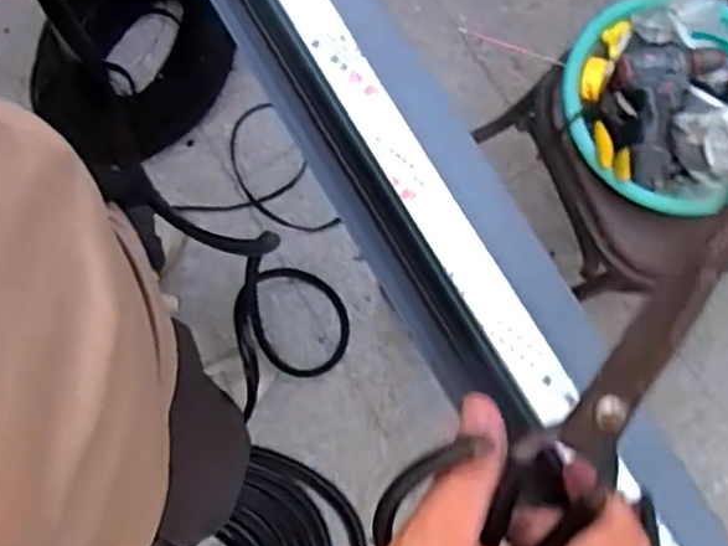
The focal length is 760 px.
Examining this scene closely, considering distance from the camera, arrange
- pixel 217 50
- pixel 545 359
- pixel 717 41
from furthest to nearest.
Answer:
pixel 217 50, pixel 717 41, pixel 545 359

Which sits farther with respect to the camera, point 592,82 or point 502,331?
point 592,82

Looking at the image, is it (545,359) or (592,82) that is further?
(592,82)

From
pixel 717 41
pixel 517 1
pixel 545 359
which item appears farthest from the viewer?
pixel 517 1

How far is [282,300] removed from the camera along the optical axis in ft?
4.993

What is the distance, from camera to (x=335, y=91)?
1.340 ft

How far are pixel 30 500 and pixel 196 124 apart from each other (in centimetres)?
129.9

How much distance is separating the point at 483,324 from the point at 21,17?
148.3 centimetres

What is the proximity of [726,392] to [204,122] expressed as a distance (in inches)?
45.94

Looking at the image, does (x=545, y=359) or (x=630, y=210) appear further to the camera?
(x=630, y=210)

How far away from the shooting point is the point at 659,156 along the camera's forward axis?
1023mm

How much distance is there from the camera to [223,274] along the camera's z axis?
156.4 centimetres

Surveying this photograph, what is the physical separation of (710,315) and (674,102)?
650 mm

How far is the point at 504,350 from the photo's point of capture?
15.62 inches

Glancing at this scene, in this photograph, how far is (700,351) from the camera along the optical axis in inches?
61.69

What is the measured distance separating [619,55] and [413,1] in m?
0.697

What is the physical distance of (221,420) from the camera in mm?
910

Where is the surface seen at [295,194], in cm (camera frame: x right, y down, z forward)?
(-13.9, -16.1, 153.6)

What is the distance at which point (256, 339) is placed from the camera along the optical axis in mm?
1442

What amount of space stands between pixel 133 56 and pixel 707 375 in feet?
4.376

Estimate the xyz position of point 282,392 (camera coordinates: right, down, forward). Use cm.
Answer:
(-16.2, 23.2, 152.0)

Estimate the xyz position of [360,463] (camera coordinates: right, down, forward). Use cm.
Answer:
(-1.0, 35.9, 150.2)

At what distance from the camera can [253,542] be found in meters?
1.436
